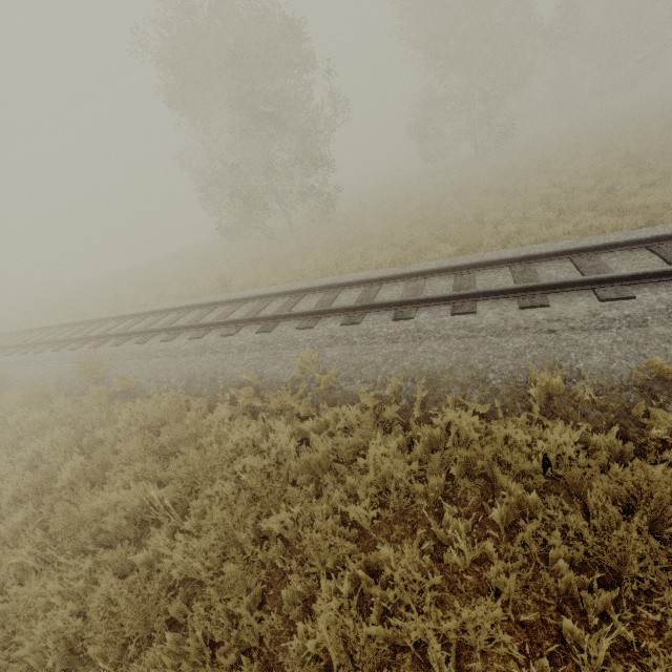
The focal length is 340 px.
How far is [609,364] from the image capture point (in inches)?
166

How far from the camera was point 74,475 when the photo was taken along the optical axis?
5.49m

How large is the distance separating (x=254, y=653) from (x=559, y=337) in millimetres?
5196

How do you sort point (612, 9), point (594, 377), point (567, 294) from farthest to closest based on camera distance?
point (612, 9) → point (567, 294) → point (594, 377)

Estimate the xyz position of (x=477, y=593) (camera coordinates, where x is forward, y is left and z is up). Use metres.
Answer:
(2.98, -1.25, -2.29)

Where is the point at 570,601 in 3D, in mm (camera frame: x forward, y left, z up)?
(2766, -1932, -2182)

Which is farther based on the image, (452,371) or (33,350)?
(33,350)

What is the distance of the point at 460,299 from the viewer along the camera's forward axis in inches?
247

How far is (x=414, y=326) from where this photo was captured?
20.0 feet

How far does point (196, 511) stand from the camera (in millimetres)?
4324

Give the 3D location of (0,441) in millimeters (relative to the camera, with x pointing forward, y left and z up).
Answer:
(7500, 7488, -2355)

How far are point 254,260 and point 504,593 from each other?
15.9 metres

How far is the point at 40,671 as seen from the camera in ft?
10.4

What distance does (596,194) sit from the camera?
35.3ft

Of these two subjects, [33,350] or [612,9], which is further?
[612,9]

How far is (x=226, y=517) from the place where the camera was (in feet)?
12.2

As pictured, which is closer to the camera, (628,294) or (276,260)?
(628,294)

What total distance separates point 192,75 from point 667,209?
21.1 meters

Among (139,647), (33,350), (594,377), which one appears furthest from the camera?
(33,350)

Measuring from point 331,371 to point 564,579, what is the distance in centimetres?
368

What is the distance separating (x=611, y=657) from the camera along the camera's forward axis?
2.44m
